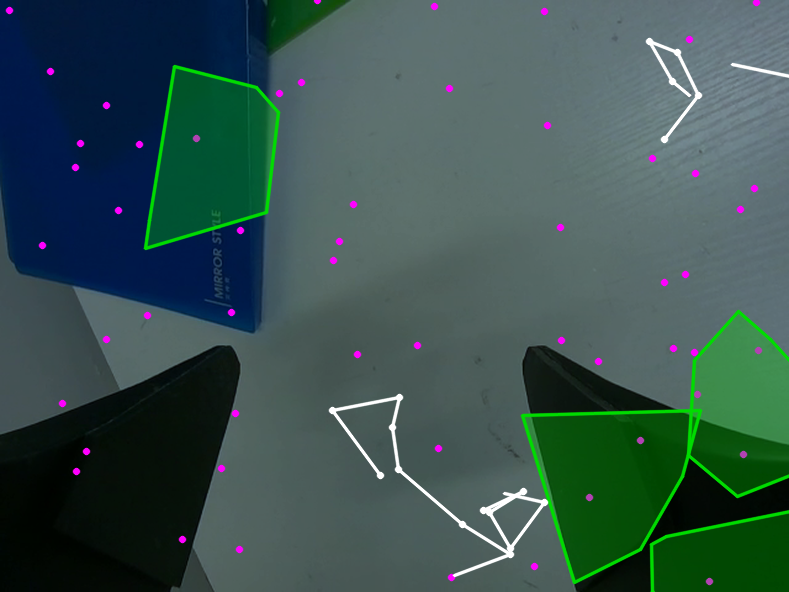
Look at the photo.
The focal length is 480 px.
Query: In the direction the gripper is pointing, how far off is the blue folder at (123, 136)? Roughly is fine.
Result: 19 centimetres
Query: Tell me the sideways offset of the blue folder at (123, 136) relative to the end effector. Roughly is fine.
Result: left by 17 centimetres
